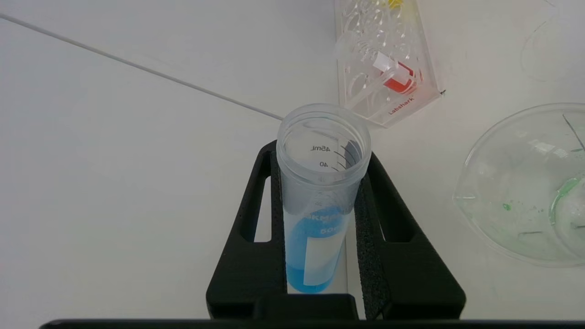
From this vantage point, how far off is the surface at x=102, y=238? Close to 275 mm.
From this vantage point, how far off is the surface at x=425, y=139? Close to 345 mm.
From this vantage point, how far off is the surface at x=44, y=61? Close to 294 mm.
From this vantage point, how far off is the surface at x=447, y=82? Close to 336 mm.
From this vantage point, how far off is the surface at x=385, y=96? Close to 347 mm.
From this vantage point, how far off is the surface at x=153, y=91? Close to 346 mm.
